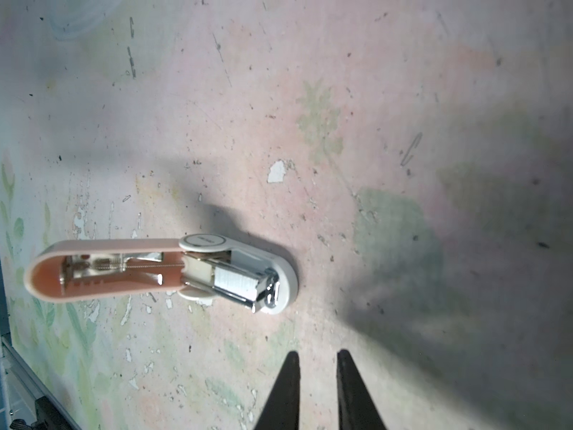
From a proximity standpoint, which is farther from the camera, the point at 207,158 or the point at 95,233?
the point at 95,233

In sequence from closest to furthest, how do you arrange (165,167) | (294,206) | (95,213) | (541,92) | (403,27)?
1. (541,92)
2. (403,27)
3. (294,206)
4. (165,167)
5. (95,213)

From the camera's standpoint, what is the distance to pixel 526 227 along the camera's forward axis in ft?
0.23

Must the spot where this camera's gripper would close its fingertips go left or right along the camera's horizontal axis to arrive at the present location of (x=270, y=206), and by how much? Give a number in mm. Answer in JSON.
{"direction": "left", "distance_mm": 18}

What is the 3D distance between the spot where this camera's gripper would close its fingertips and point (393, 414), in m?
0.04

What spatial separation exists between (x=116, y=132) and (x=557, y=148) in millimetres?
259

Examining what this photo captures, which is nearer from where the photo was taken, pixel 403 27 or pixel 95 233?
pixel 403 27

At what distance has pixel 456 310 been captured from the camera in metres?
0.08

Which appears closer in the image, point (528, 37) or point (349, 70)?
point (528, 37)

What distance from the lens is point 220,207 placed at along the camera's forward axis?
149 millimetres

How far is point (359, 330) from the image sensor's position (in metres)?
0.10

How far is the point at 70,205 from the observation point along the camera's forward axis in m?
0.27

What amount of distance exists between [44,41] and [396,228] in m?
0.36

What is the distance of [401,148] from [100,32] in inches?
9.54

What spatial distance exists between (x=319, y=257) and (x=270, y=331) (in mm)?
52

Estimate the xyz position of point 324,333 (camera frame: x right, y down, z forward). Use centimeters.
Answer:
(1.9, 5.4, 11.4)

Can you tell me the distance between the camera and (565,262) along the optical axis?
0.06m

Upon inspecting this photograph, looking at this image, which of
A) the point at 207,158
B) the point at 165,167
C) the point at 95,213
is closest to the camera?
the point at 207,158

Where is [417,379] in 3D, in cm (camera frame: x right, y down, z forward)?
(5.3, 6.2, 9.0)

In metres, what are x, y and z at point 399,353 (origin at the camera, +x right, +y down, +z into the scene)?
(0.047, 0.054, 0.094)

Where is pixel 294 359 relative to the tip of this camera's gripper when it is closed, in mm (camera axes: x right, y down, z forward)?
(-7, -5, -6)

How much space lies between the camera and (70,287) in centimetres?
11.3

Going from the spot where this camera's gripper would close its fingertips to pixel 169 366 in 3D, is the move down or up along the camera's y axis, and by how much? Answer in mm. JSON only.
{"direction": "down", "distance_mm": 56}

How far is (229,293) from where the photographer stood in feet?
0.37

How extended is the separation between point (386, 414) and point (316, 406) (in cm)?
3.7

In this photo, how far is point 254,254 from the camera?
0.12m

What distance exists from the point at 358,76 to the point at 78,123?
259 mm
